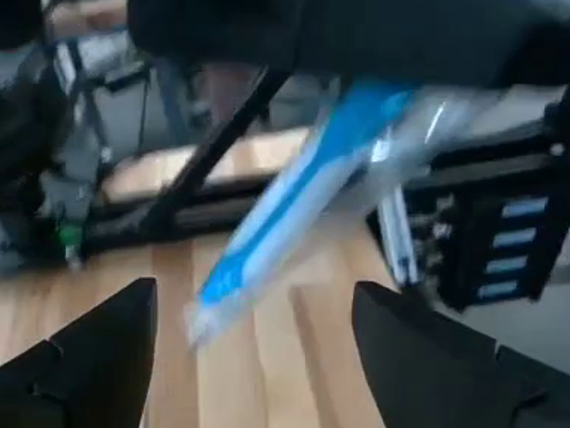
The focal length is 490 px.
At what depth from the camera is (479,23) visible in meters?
0.074

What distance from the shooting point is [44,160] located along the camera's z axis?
0.460 m

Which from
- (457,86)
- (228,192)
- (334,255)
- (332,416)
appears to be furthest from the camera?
(228,192)

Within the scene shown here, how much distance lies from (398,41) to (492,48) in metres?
0.014

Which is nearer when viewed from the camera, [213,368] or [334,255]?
[213,368]

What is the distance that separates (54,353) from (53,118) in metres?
0.459

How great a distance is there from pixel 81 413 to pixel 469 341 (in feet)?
0.192

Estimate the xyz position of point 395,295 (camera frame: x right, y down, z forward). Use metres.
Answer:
(0.022, 0.016, 0.101)

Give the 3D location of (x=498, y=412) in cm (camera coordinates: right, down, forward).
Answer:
(2.7, 2.5, 6.5)

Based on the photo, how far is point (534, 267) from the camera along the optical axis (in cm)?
62.4

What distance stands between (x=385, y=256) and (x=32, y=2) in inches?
16.30

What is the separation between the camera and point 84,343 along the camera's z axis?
7.0cm

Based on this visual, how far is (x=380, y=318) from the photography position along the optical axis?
0.311 feet

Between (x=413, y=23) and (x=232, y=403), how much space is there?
34.8 centimetres

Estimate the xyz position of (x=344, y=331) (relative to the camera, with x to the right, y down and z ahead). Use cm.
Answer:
(4.9, 10.0, 42.1)

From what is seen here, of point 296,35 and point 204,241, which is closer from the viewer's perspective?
point 296,35

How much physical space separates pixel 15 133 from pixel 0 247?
0.141 metres

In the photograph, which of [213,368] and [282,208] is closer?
[282,208]

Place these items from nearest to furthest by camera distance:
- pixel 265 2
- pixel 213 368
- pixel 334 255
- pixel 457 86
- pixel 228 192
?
pixel 457 86
pixel 265 2
pixel 213 368
pixel 334 255
pixel 228 192

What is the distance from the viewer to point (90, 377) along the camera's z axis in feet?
0.203

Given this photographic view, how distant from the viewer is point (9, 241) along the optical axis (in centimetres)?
48.6

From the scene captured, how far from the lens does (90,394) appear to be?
0.203 feet

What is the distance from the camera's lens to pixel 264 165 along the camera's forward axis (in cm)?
60.1
